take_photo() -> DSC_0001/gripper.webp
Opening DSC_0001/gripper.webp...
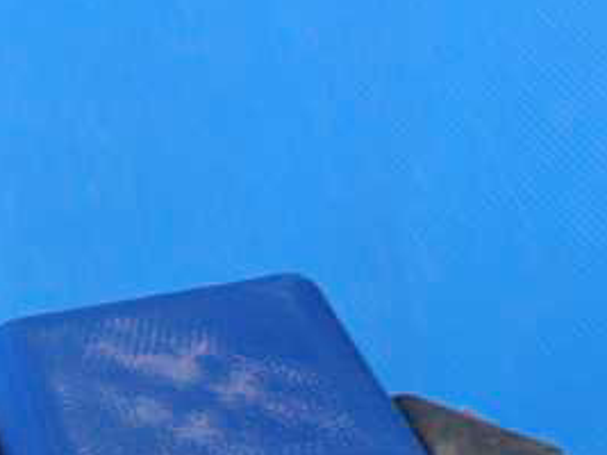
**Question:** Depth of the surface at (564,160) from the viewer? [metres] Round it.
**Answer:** 0.26 meters.

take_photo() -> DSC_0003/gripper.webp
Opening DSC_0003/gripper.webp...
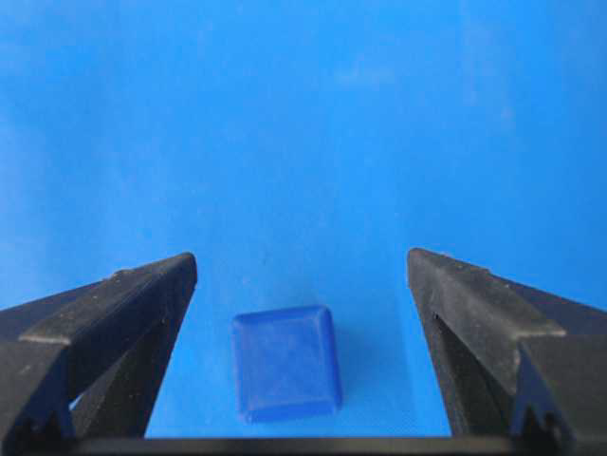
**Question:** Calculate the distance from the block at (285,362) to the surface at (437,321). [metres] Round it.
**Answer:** 0.10 meters.

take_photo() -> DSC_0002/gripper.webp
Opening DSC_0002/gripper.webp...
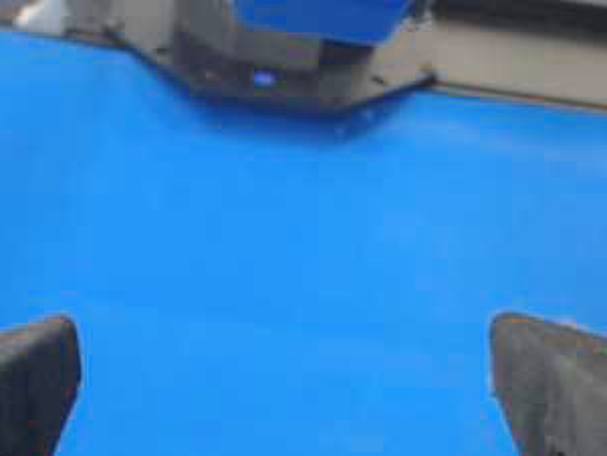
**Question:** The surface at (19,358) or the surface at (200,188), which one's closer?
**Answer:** The surface at (19,358).

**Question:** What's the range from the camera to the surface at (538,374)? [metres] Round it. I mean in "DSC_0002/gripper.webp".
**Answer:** 0.14 meters.

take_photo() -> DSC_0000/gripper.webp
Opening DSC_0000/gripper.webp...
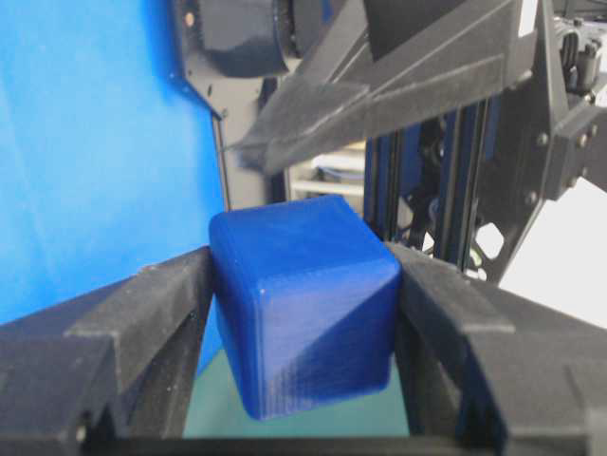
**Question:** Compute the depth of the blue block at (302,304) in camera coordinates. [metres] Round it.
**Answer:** 0.14 meters.

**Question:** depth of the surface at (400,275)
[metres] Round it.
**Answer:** 0.14 meters.

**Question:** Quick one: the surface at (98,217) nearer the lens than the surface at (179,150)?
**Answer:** Yes.

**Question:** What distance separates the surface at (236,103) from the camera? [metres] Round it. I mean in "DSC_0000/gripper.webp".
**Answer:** 0.62 meters.

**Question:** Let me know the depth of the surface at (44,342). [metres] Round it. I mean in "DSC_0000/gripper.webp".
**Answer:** 0.09 meters.

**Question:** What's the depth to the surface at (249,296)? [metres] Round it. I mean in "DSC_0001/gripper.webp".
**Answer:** 0.17 meters.

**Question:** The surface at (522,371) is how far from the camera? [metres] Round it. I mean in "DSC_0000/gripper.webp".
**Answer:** 0.08 meters.

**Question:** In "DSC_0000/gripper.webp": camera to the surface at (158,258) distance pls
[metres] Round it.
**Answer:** 0.56 meters.

